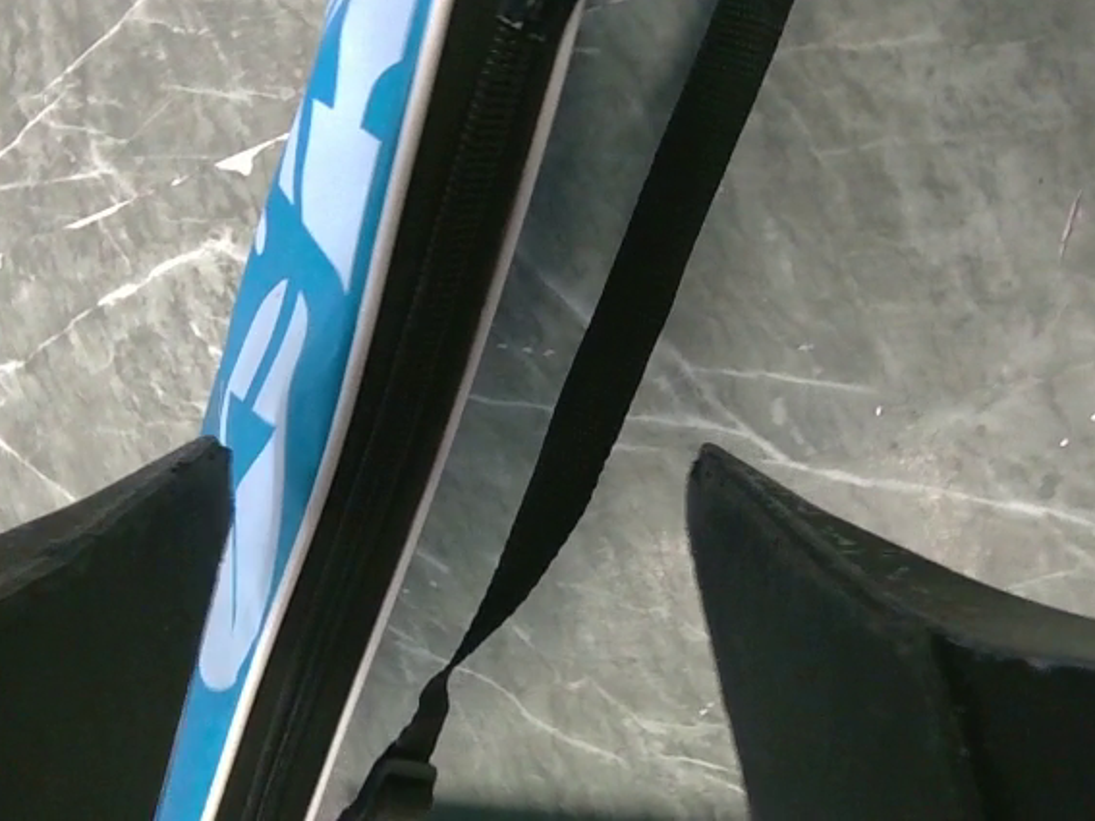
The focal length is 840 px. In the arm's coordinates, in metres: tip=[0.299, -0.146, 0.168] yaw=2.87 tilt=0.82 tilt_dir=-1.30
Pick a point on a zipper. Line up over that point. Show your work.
Zipper: at (396, 435)
Where the gripper would land: (703, 332)
Offset right in the image ≈ -0.011 m
Offset up in the image ≈ 0.003 m
Image right, in the arm's axes = (cos(yaw), sin(yaw)) = (cos(2.87), sin(2.87)) = (-0.963, 0.268)
Image up, in the arm's axes = (-sin(yaw), cos(yaw)) = (-0.268, -0.963)
Move = offset right × image right + offset up × image up = -0.011 × (-0.963, 0.268) + 0.003 × (-0.268, -0.963) = (0.010, -0.006) m
Target = tip + move = (0.299, -0.146) + (0.010, -0.006) = (0.309, -0.152) m
Distance to move = √(0.010² + (-0.006)²) = 0.012 m
Already lined up (within 0.02 m)? 0.012 < 0.02, so yes
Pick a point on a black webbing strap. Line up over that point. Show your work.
Black webbing strap: at (618, 352)
Where the gripper would land: (703, 332)
Offset right in the image ≈ -0.028 m
Offset up in the image ≈ -0.010 m
Image right, in the arm's axes = (cos(yaw), sin(yaw)) = (cos(2.87), sin(2.87)) = (-0.963, 0.268)
Image up, in the arm's axes = (-sin(yaw), cos(yaw)) = (-0.268, -0.963)
Move = offset right × image right + offset up × image up = -0.028 × (-0.963, 0.268) + (-0.010) × (-0.268, -0.963) = (0.030, 0.002) m
Target = tip + move = (0.299, -0.146) + (0.030, 0.002) = (0.329, -0.144) m
Distance to move = √(0.030² + 0.002²) = 0.030 m
Already lined up (within 0.02 m)? 0.030 ≥ 0.02, so no
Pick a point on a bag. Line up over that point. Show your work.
Bag: at (420, 130)
Where the gripper would land: (703, 332)
Offset right in the image ≈ -0.006 m
Offset up in the image ≈ 0.056 m
Image right, in the arm's axes = (cos(yaw), sin(yaw)) = (cos(2.87), sin(2.87)) = (-0.963, 0.268)
Image up, in the arm's axes = (-sin(yaw), cos(yaw)) = (-0.268, -0.963)
Move = offset right × image right + offset up × image up = -0.006 × (-0.963, 0.268) + 0.056 × (-0.268, -0.963) = (-0.009, -0.056) m
Target = tip + move = (0.299, -0.146) + (-0.009, -0.056) = (0.290, -0.202) m
Distance to move = √((-0.009)² + (-0.056)²) = 0.057 m
Already lined up (within 0.02 m)? 0.057 ≥ 0.02, so no
